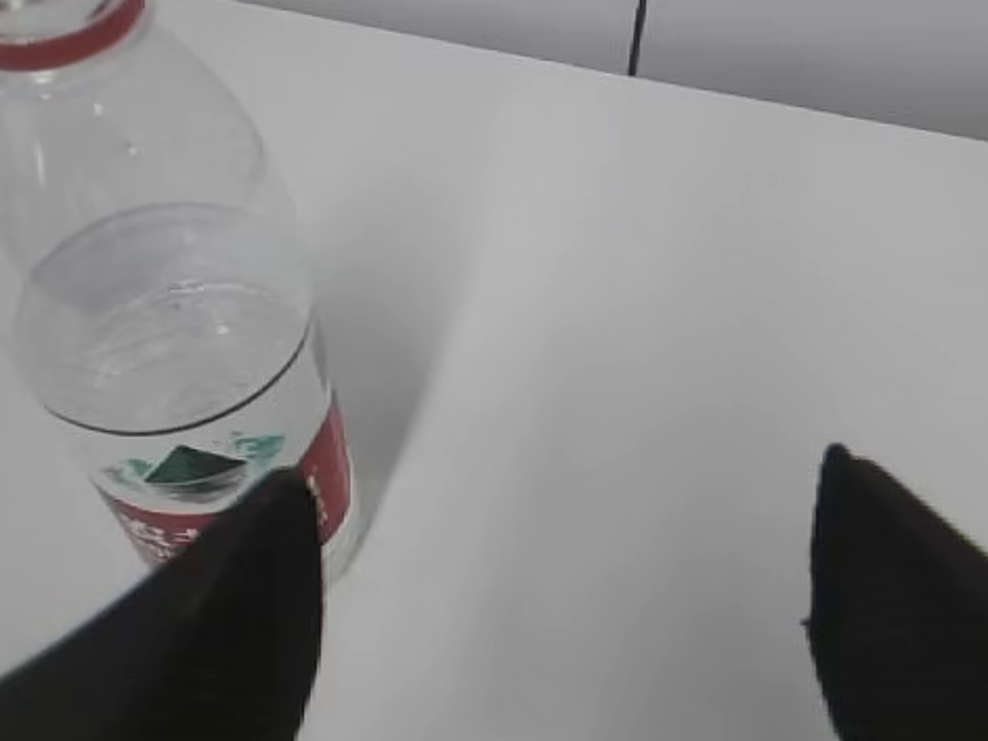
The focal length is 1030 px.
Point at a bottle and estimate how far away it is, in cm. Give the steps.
Location: (145, 259)
Edges: (17, 270), (274, 179)
Size in the image = sqrt((274 - 17)**2 + (270 - 179)**2) = 273 px
Actual size ~ 5.1 cm
Distance from the camera = focal length * actual size / size in the image = 1030 * 5.1 / 273 = 19.2 cm
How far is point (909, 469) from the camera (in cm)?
36.6
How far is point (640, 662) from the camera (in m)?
0.320
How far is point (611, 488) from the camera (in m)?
0.355
